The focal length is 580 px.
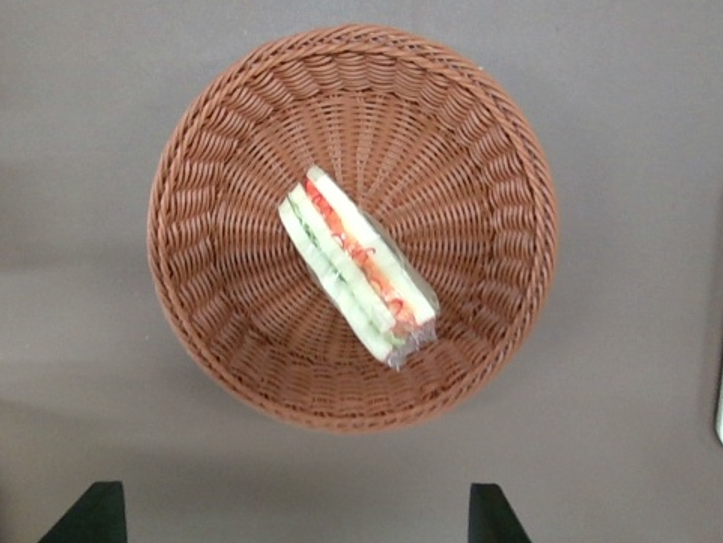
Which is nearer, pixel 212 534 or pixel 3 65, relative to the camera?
pixel 3 65

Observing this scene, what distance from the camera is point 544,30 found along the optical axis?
0.443m

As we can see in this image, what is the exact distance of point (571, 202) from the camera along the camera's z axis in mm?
473

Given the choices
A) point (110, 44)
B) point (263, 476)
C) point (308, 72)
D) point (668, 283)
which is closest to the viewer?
point (308, 72)

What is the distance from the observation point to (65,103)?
0.445 metres

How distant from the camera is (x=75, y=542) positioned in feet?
0.381

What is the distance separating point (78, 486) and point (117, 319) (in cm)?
17.2

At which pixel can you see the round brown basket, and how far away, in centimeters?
(214, 161), 43.2 centimeters

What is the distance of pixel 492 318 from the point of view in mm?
453

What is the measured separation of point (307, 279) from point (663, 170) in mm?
294

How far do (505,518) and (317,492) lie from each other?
0.437m

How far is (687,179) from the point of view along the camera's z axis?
0.471 meters

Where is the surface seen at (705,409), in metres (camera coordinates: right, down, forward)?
(0.306, 0.123, 0.517)

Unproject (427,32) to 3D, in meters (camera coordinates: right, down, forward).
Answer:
(0.049, -0.176, 0.442)

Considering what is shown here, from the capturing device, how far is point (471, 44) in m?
0.444

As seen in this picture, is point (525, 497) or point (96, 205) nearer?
point (96, 205)

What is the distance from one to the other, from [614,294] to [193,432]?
0.383 meters

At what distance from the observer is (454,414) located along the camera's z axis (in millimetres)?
512
